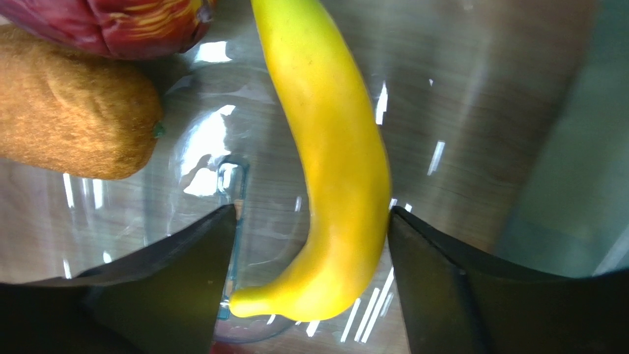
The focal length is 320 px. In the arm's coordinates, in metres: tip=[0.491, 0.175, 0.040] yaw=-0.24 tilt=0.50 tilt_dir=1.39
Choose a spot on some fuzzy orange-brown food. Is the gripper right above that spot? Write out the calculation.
Fuzzy orange-brown food: at (73, 118)
Going straight down, the gripper lands at: (309, 212)
Error right in the image ≈ -0.079 m
Error up in the image ≈ 0.051 m
Image right, in the arm's axes = (cos(yaw), sin(yaw)) = (cos(-0.24), sin(-0.24)) = (0.971, -0.238)
Image up, in the arm's axes = (-sin(yaw), cos(yaw)) = (0.238, 0.971)
Move = error right × image right + error up × image up = -0.079 × (0.971, -0.238) + 0.051 × (0.238, 0.971) = (-0.065, 0.068) m
Target = tip + move = (0.491, 0.175) + (-0.065, 0.068) = (0.426, 0.243) m
Distance to move = √((-0.065)² + 0.068²) = 0.094 m
Lined up (within 0.02 m)? 0.094 ≥ 0.02, so no
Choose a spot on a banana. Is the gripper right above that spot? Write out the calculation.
Banana: at (340, 147)
Going straight down, the gripper lands at: (309, 212)
Error right in the image ≈ 0.013 m
Error up in the image ≈ 0.039 m
Image right, in the arm's axes = (cos(yaw), sin(yaw)) = (cos(-0.24), sin(-0.24)) = (0.971, -0.238)
Image up, in the arm's axes = (-sin(yaw), cos(yaw)) = (0.238, 0.971)
Move = error right × image right + error up × image up = 0.013 × (0.971, -0.238) + 0.039 × (0.238, 0.971) = (0.022, 0.035) m
Target = tip + move = (0.491, 0.175) + (0.022, 0.035) = (0.513, 0.210) m
Distance to move = √(0.022² + 0.035²) = 0.041 m
Lined up (within 0.02 m)? 0.041 ≥ 0.02, so no
